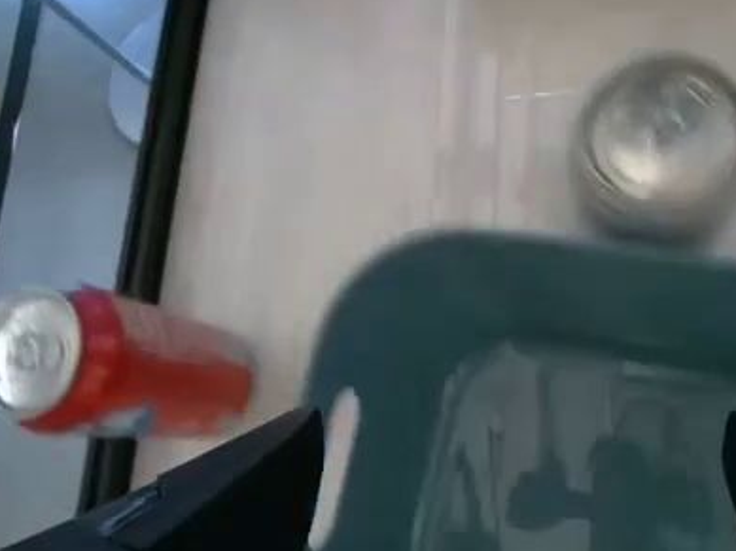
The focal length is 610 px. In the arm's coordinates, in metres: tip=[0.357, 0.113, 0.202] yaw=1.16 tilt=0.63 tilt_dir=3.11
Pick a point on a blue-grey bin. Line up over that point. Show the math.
Blue-grey bin: at (632, 347)
Spot straight below the gripper: (581, 465)
Error right in the image ~ 0.028 m
Error up in the image ~ 0.056 m
Image right, in the arm's axes = (cos(yaw), sin(yaw)) = (cos(1.16), sin(1.16)) = (0.399, 0.917)
Image up, in the arm's axes = (-sin(yaw), cos(yaw)) = (-0.917, 0.399)
Move = error right * image right + error up * image up = 0.028 * (0.399, 0.917) + 0.056 * (-0.917, 0.399) = (-0.040, 0.048) m
Target = tip + move = (0.357, 0.113) + (-0.040, 0.048) = (0.317, 0.161) m
Distance to move = sqrt((-0.040)**2 + 0.048**2) = 0.062 m
Lined up before the move (within 0.02 m)? 0.062 >= 0.02, so no
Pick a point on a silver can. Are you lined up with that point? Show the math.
Silver can: at (663, 139)
Spot straight below the gripper: (581, 465)
Error right in the image ~ 0.039 m
Error up in the image ~ 0.101 m
Image right, in the arm's axes = (cos(yaw), sin(yaw)) = (cos(1.16), sin(1.16)) = (0.399, 0.917)
Image up, in the arm's axes = (-sin(yaw), cos(yaw)) = (-0.917, 0.399)
Move = error right * image right + error up * image up = 0.039 * (0.399, 0.917) + 0.101 * (-0.917, 0.399) = (-0.077, 0.076) m
Target = tip + move = (0.357, 0.113) + (-0.077, 0.076) = (0.280, 0.189) m
Distance to move = sqrt((-0.077)**2 + 0.076**2) = 0.108 m
Lined up (within 0.02 m)? 0.108 >= 0.02, so no
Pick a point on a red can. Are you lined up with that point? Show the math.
Red can: at (105, 360)
Spot straight below the gripper: (581, 465)
Error right in the image ~ -0.182 m
Error up in the image ~ 0.041 m
Image right, in the arm's axes = (cos(yaw), sin(yaw)) = (cos(1.16), sin(1.16)) = (0.399, 0.917)
Image up, in the arm's axes = (-sin(yaw), cos(yaw)) = (-0.917, 0.399)
Move = error right * image right + error up * image up = -0.182 * (0.399, 0.917) + 0.041 * (-0.917, 0.399) = (-0.110, -0.151) m
Target = tip + move = (0.357, 0.113) + (-0.110, -0.151) = (0.247, -0.038) m
Distance to move = sqrt((-0.110)**2 + (-0.151)**2) = 0.187 m
Lined up (within 0.02 m)? 0.187 >= 0.02, so no
